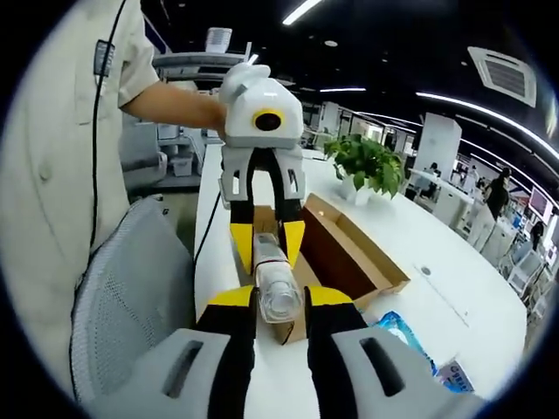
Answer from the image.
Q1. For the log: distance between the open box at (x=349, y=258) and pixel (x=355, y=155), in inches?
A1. 18.3 inches

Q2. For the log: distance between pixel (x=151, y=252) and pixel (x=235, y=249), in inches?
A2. 8.2 inches

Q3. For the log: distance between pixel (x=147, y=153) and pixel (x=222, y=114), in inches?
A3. 77.8 inches

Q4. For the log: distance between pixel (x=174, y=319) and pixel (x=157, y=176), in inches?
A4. 69.8 inches

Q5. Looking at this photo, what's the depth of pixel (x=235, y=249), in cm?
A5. 41.6 centimeters

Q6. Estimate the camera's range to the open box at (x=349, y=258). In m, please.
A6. 0.309 meters

